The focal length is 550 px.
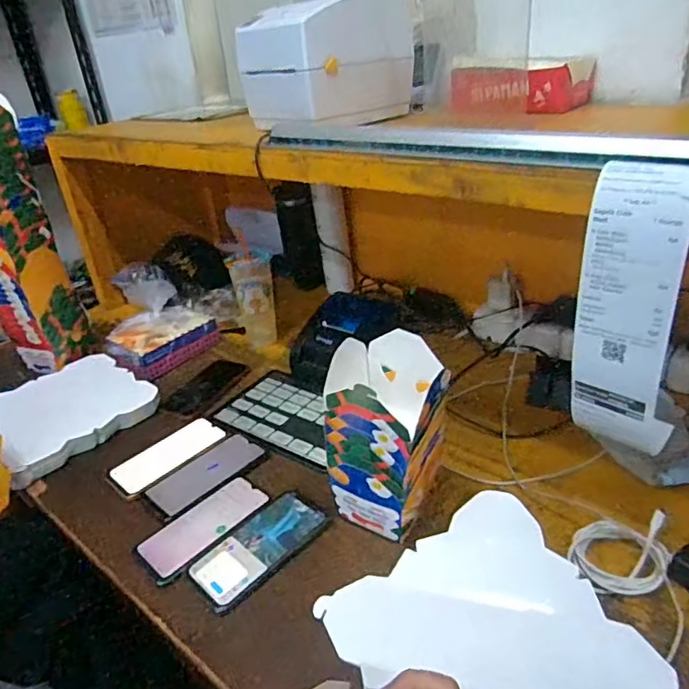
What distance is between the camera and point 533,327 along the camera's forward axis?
962mm

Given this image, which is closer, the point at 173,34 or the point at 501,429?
the point at 501,429

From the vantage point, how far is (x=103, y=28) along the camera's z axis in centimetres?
150.9

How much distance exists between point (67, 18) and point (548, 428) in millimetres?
1683

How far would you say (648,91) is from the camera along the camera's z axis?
2.528 feet

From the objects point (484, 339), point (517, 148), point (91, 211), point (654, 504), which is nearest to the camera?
point (517, 148)

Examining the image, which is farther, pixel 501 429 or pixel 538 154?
pixel 501 429

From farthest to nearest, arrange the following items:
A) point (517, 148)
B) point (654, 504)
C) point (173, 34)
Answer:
point (173, 34) → point (654, 504) → point (517, 148)

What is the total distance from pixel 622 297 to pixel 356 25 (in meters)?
0.541

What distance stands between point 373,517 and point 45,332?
695 millimetres

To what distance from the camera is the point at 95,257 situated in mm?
1254

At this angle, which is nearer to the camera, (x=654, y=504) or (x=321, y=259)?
(x=654, y=504)

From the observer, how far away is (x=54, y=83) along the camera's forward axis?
179.9 centimetres

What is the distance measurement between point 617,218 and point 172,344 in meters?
0.790

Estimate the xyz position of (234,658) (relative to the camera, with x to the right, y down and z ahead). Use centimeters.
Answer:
(-10.7, 30.5, 53.9)

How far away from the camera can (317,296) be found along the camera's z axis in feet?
4.219

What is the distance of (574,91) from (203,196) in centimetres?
95.3

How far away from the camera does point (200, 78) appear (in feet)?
4.545

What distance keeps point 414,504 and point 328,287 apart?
2.380 feet

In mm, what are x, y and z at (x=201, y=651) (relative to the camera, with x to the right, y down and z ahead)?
(-141, 304, 549)

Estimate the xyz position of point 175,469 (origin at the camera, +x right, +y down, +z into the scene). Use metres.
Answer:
(-0.243, 0.179, 0.796)

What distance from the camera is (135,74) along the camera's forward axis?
4.934ft

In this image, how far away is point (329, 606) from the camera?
58.1 centimetres
